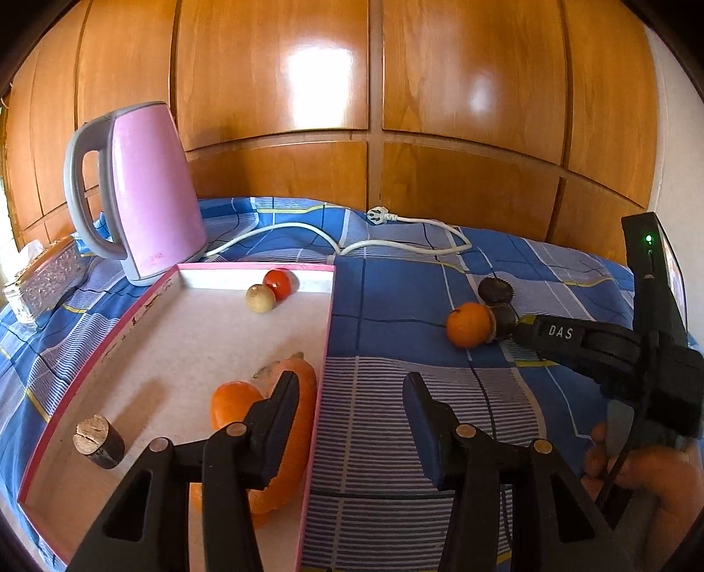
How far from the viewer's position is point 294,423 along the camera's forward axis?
0.120m

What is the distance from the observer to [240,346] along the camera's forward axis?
0.203m

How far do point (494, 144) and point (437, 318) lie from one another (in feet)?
1.171

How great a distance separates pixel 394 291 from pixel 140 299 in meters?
0.254

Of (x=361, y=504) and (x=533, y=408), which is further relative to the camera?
(x=533, y=408)

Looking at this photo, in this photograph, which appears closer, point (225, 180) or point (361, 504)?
point (361, 504)

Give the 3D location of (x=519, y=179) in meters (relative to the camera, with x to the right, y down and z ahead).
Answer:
(0.315, -0.234, 0.387)

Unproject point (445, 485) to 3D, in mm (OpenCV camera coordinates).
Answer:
(27, 51, 61)

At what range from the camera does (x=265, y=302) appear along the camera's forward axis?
229 millimetres

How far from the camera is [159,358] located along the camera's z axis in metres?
0.184

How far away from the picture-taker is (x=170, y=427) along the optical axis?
5.34 inches

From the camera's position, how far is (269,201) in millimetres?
429

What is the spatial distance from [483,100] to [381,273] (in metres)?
0.366

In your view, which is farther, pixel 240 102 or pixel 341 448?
pixel 240 102

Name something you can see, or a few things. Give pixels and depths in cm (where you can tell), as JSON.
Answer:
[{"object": "orange", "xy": [233, 401], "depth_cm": 12.8}, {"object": "carrot", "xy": [298, 423]}, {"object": "tray", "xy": [106, 352]}]

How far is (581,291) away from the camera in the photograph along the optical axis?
11.41 inches

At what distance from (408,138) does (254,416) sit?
451mm

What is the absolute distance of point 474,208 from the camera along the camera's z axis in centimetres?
43.2
